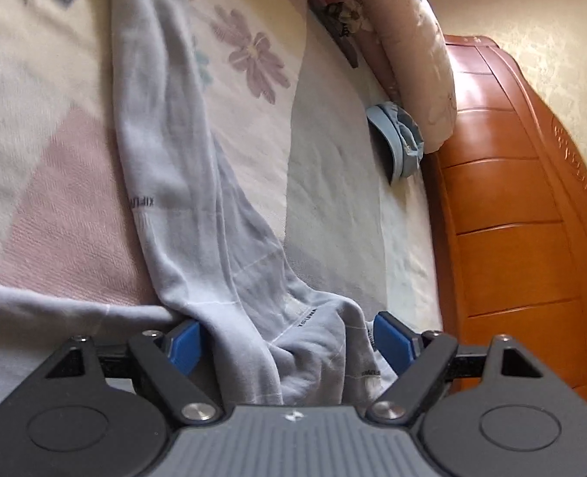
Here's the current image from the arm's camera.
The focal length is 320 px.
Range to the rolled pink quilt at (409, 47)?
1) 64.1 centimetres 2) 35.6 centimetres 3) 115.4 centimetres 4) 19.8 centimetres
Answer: 1)
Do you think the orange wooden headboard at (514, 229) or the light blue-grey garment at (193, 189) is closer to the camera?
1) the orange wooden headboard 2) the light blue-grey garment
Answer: 2)
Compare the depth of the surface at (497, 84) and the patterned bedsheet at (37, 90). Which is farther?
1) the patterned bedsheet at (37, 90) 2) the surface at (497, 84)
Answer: 2)
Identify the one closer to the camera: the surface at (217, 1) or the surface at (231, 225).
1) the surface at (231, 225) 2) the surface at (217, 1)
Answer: 1)
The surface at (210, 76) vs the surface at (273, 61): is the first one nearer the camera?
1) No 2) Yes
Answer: 2)
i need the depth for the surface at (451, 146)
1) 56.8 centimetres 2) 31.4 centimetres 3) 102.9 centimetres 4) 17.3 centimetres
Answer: 3)
